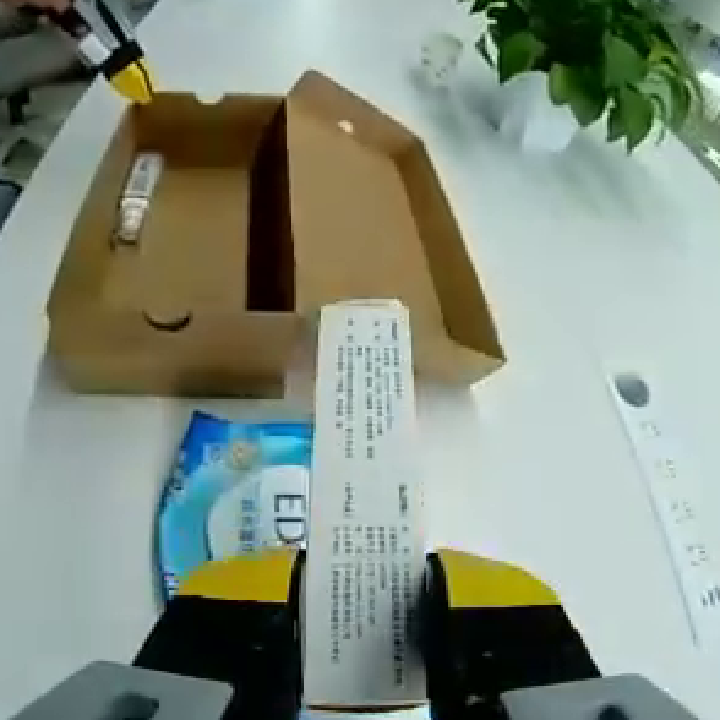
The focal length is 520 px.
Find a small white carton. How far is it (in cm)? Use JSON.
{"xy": [363, 510], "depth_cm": 11.6}
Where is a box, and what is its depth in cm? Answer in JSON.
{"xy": [300, 204], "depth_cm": 37.4}
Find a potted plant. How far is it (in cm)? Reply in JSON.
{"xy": [581, 47], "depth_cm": 56.4}
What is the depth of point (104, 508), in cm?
27.7
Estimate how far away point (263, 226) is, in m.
0.470
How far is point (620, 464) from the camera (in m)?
0.385
